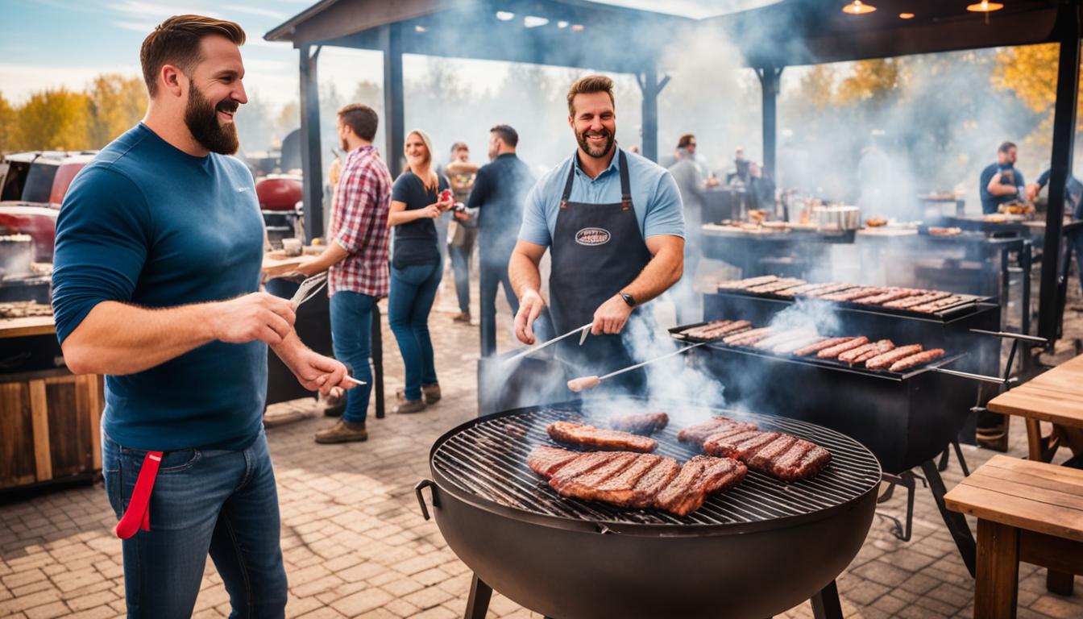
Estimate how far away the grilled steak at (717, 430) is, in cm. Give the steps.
Edge pixels: (678, 441), (748, 421)
Real size ≈ 27.0 cm
Apparent size = sqrt((748 - 678)^2 + (441 - 421)^2) = 73 px
Focal length ≈ 770 px
Depth = focal length * real size / apparent size = 770 * 27.0 / 73 = 284.8 cm
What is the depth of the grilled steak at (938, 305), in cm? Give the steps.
Edge pixels: (906, 311), (972, 296)
Real size ≈ 38.0 cm
Apparent size = sqrt((972 - 906)^2 + (311 - 296)^2) = 68 px
Depth = focal length * real size / apparent size = 770 * 38.0 / 68 = 430.3 cm
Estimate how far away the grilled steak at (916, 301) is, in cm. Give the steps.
Edge pixels: (884, 307), (949, 292)
Real size ≈ 38.3 cm
Apparent size = sqrt((949 - 884)^2 + (307 - 292)^2) = 67 px
Depth = focal length * real size / apparent size = 770 * 38.3 / 67 = 440.2 cm
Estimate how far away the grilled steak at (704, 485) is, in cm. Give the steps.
Edge pixels: (658, 509), (733, 458)
Real size ≈ 27.6 cm
Apparent size = sqrt((733 - 658)^2 + (509 - 458)^2) = 91 px
Depth = focal length * real size / apparent size = 770 * 27.6 / 91 = 233.5 cm
